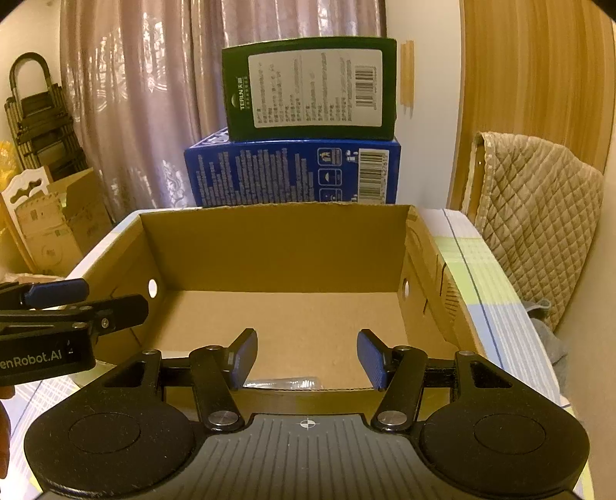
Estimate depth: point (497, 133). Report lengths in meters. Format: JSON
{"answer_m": 0.42}

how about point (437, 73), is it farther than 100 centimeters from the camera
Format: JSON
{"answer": false}

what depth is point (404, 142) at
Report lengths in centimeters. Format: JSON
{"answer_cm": 86}

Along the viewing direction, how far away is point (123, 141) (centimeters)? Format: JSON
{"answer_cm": 128}

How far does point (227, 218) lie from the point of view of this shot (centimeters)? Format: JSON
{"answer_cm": 32}

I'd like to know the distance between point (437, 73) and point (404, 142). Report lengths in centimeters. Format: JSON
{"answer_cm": 36}

